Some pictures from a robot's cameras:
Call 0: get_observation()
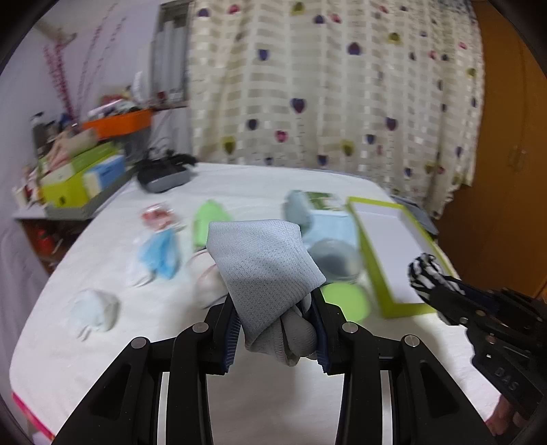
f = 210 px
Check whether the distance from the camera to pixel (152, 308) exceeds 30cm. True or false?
false
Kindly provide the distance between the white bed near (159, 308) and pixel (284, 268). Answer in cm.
About 20.9cm apart.
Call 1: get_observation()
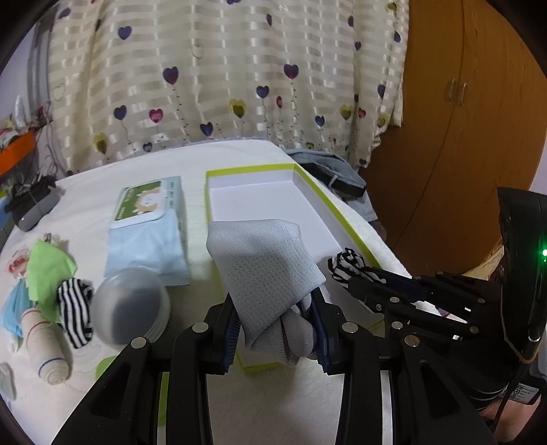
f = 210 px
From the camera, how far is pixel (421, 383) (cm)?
Close to 4.1cm.
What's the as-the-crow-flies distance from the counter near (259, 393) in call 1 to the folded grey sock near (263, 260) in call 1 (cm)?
About 12.4cm.
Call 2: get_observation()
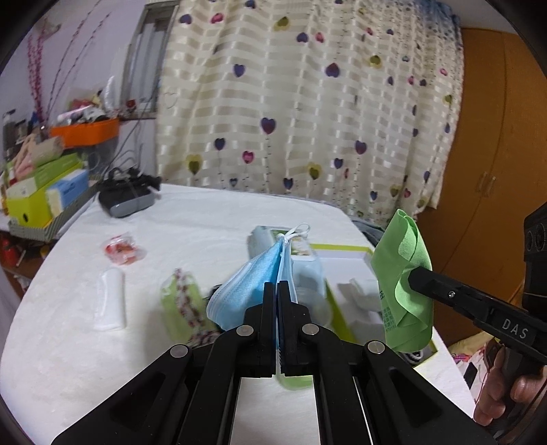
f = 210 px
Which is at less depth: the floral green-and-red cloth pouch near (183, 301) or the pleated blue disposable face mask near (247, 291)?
Looks like the pleated blue disposable face mask.
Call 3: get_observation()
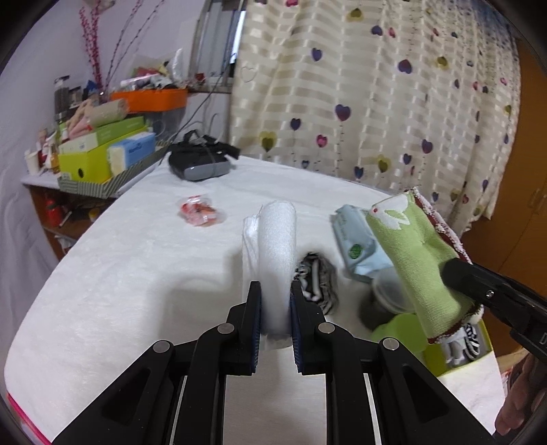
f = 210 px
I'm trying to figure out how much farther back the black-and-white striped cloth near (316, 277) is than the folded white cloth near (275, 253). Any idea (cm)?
That's about 12.4cm.
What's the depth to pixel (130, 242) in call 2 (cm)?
It's about 30.7cm away.
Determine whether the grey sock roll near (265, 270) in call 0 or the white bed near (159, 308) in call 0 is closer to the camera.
The grey sock roll is closest.
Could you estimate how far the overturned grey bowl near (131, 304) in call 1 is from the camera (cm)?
Somewhere near 12.4cm.
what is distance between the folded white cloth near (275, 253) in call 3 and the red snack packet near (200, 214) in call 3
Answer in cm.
approx 21.9cm
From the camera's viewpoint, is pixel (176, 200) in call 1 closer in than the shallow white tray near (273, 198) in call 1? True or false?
true
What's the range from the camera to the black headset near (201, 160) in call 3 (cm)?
Approximately 41.9cm.
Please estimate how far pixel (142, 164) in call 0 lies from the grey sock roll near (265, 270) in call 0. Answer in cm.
About 48.4cm.
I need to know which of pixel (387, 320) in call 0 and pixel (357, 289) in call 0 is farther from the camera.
Farther: pixel (387, 320) in call 0
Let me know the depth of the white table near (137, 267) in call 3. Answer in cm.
Roughly 23.3cm.
